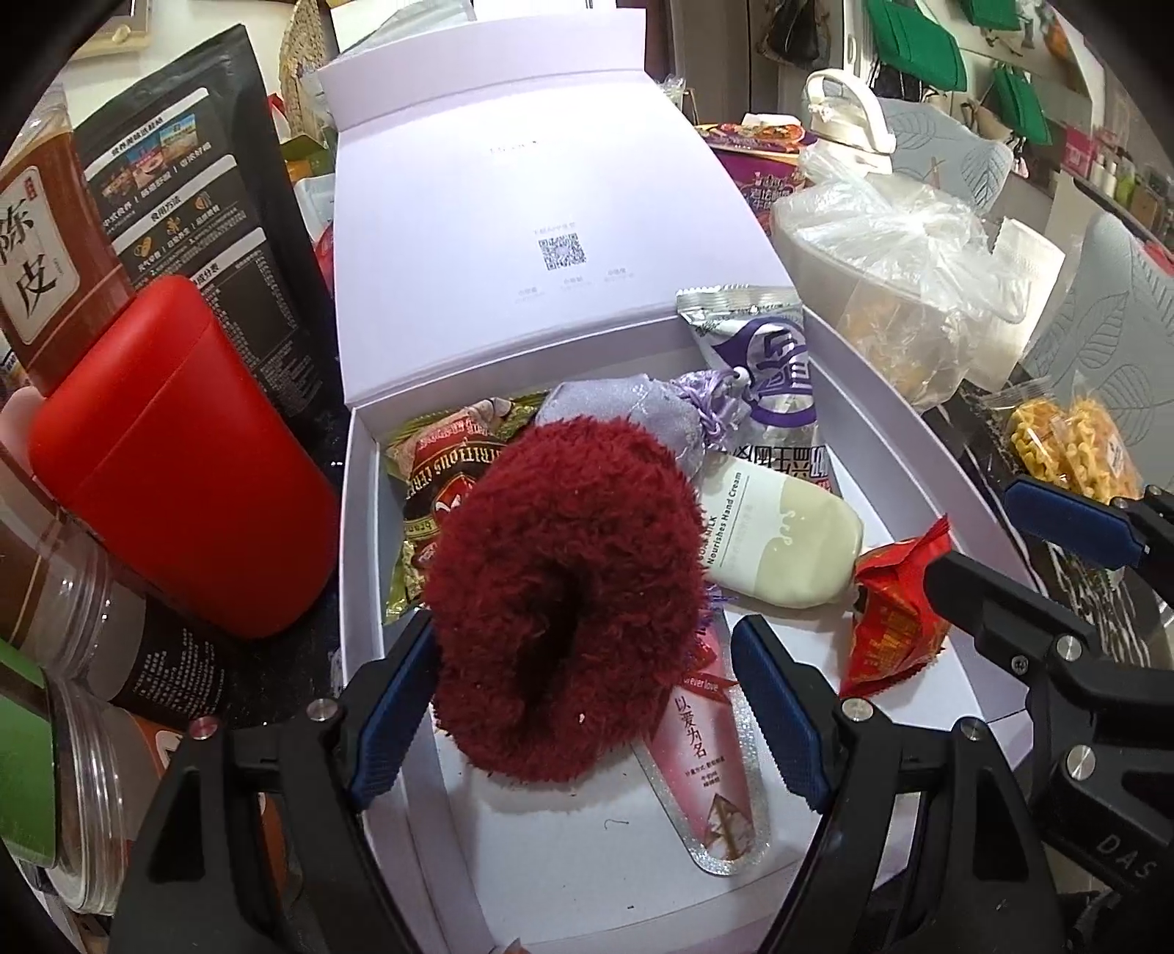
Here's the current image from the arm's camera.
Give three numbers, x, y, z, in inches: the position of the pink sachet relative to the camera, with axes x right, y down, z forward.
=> (1.5, 3.5, 5.0)
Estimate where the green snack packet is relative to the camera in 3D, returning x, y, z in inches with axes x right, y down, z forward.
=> (-2.0, -0.4, 5.8)
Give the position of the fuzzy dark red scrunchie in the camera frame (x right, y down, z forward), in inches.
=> (-0.2, 0.8, 3.7)
